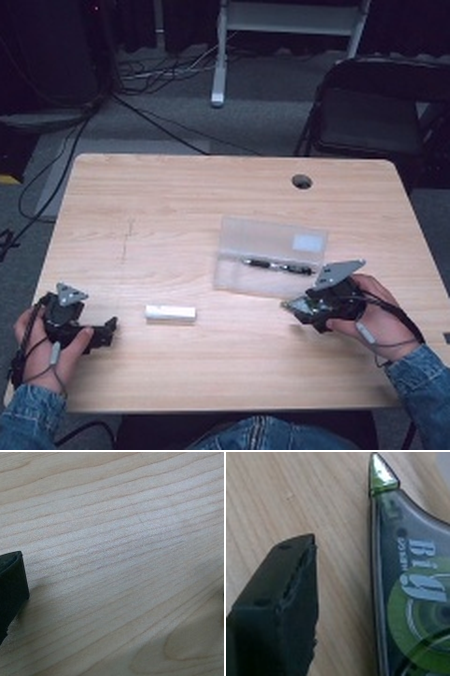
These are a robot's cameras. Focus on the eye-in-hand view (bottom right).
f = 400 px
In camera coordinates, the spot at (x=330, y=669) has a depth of 116 millimeters.
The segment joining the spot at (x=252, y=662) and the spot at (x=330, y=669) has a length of 50 millimeters.
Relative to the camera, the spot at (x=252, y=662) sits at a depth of 70 millimeters.
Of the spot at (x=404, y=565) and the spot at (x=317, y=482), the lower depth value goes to the spot at (x=404, y=565).
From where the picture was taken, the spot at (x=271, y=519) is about 129 millimeters away.
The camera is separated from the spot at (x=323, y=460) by 133 millimeters.
